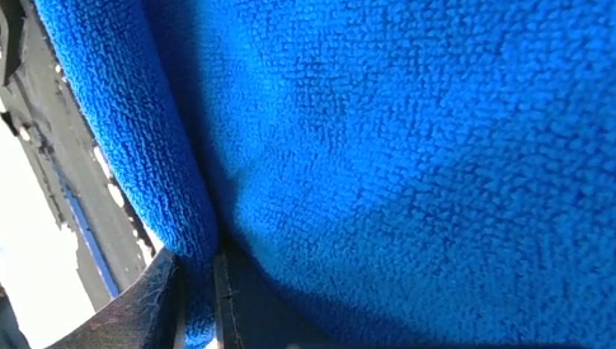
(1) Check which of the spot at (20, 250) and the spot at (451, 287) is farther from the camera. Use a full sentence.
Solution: As for the spot at (20, 250) and the spot at (451, 287), the farther away is the spot at (20, 250).
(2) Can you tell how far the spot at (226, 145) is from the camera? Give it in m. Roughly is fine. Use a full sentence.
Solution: Along the camera's viewing axis, the spot at (226, 145) is 0.12 m out.
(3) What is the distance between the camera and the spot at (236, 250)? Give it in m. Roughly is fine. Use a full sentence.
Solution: The estimated depth of the spot at (236, 250) from the camera is 0.13 m.
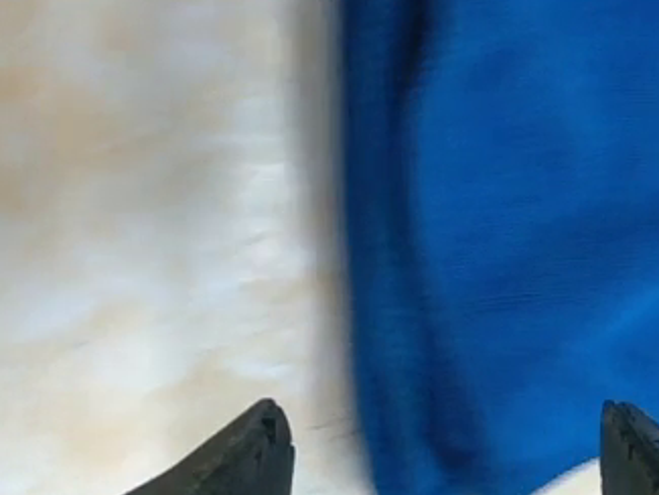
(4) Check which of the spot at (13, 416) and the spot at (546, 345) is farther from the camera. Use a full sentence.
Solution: As for the spot at (13, 416) and the spot at (546, 345), the farther away is the spot at (546, 345).
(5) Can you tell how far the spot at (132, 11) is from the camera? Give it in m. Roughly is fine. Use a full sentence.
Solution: Along the camera's viewing axis, the spot at (132, 11) is 0.18 m out.
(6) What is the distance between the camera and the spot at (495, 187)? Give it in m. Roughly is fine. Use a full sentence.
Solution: The estimated depth of the spot at (495, 187) from the camera is 0.22 m.
